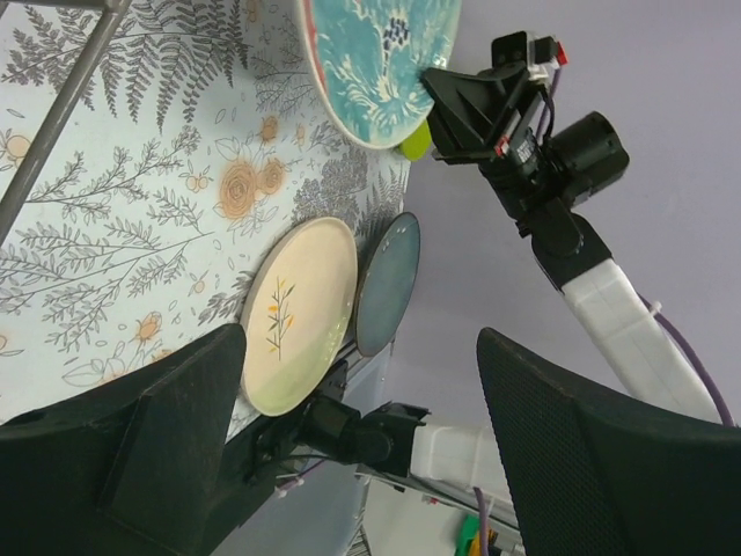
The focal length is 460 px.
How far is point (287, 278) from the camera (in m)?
0.424
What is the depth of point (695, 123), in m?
0.544
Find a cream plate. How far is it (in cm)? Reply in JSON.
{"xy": [301, 313], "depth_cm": 46.5}
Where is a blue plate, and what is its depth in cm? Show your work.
Pixel: (388, 284)
Opposite edges: (363, 356), (410, 213)
Apparent size = sqrt((410 - 363)**2 + (356 - 213)**2) = 151 px
True size ~ 20.9 cm
Depth = focal length * true size / apparent size = 460 * 20.9 / 151 = 63.7 cm
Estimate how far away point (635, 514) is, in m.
0.063
